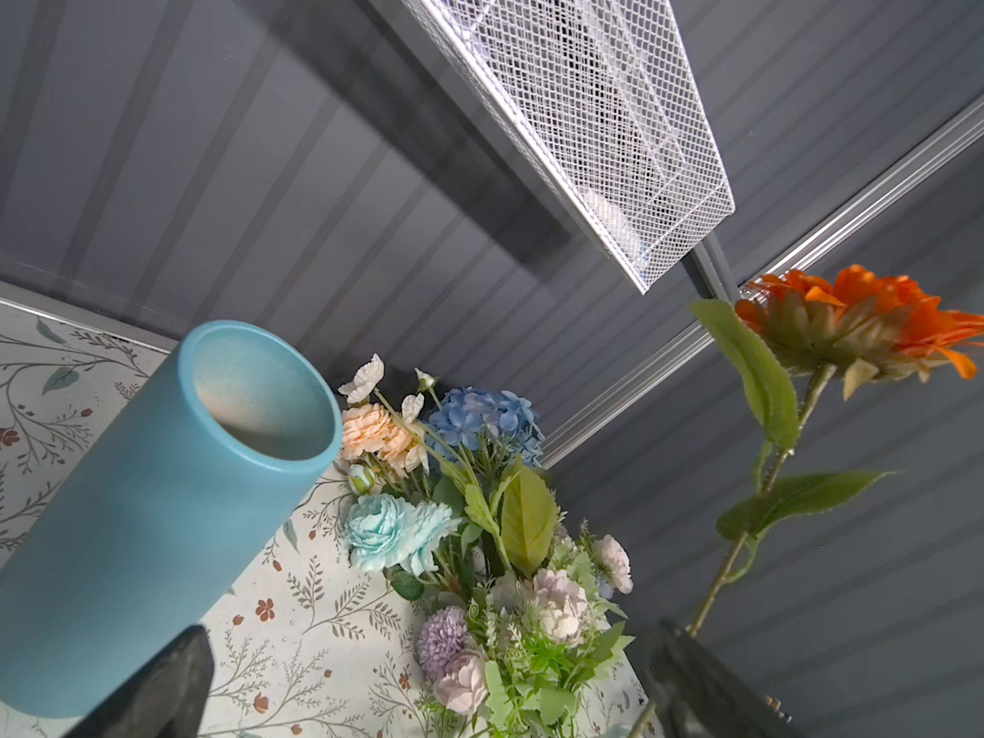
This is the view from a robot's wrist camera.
**Should a stitched panorama frame go on the right or left edge to reveal more space on the side of the gripper opposite the blue ceramic vase?**
right

**To widen the gap between the blue ceramic vase and the red-orange daisy by moving only the blue ceramic vase, should it be shoved left or right in the image?**
left

**To centre the red-orange daisy in the shot, which way should the camera pan, left or right?**
right

**If someone viewed this photo upside down, would the red-orange daisy look higher than the blue ceramic vase to them?**
no

